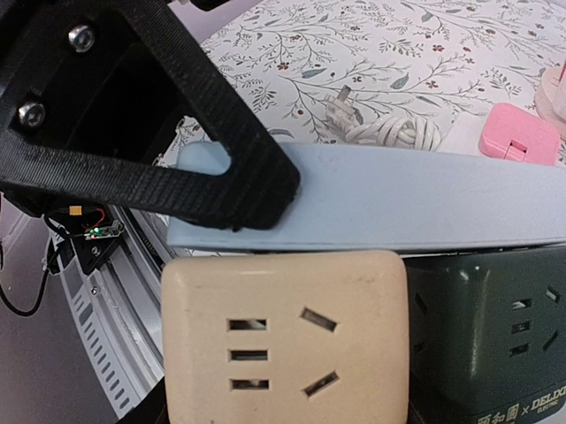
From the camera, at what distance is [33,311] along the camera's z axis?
26.2 cm

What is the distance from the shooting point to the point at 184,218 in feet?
0.206

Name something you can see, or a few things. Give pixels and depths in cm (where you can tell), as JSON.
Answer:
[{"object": "coiled white cable", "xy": [390, 132]}, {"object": "pink adapter", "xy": [517, 132], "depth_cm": 18.0}, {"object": "beige cube plug", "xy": [283, 344], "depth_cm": 5.6}, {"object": "dark green cube", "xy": [486, 341], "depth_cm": 6.0}]

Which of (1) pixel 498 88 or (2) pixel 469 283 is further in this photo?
(1) pixel 498 88

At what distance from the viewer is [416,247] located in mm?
67

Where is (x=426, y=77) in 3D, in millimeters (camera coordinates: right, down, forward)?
(161, -151, 293)

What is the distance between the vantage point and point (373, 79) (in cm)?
31.4

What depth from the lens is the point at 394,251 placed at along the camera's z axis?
0.222 ft

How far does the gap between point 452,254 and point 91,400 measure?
0.346 meters

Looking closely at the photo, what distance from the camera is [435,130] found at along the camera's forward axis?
22.3 cm

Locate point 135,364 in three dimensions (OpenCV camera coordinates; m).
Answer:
(-0.140, 0.145, 0.235)

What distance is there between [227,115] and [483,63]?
370mm

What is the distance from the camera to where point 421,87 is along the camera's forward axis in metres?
0.289

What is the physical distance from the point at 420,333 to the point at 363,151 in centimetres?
5.6

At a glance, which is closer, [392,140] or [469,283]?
[469,283]

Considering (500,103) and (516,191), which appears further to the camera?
(500,103)

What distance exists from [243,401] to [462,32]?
46.4cm

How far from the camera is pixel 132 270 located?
28.9 cm
